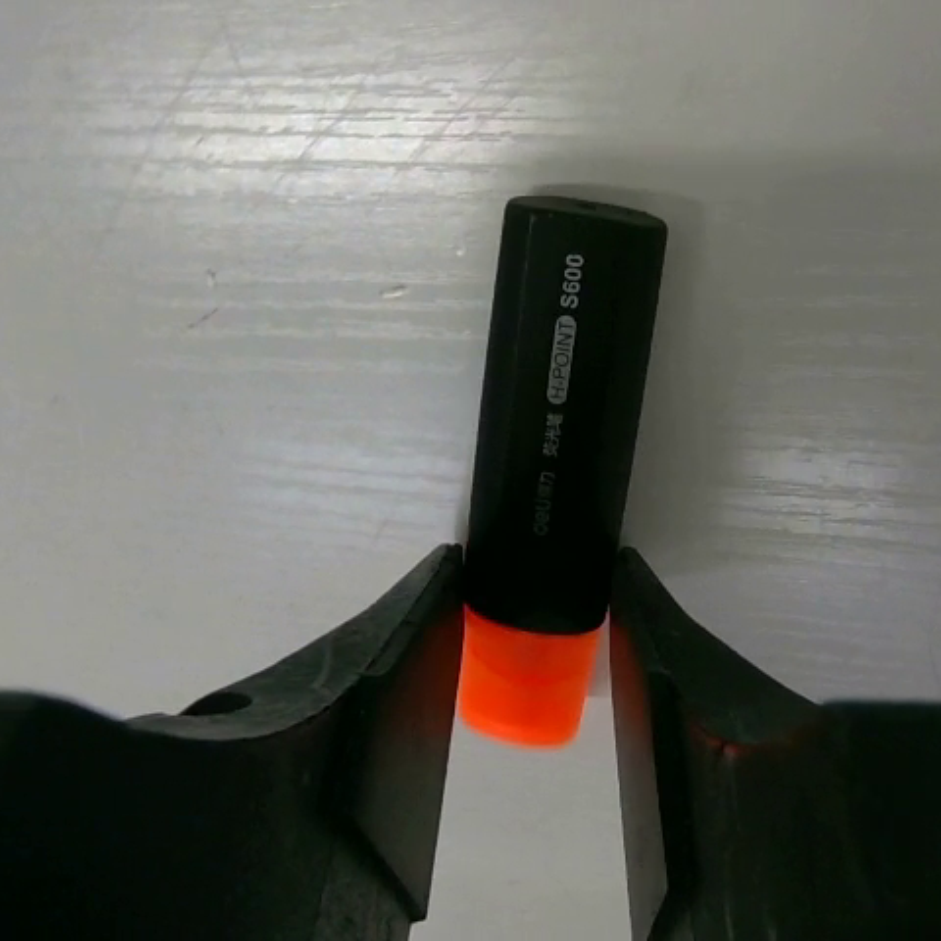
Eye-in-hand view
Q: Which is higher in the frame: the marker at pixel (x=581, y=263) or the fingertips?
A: The marker at pixel (x=581, y=263) is higher in the frame.
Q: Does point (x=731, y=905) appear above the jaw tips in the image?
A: No.
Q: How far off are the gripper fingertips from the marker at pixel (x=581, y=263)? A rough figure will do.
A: I estimate 6 cm.
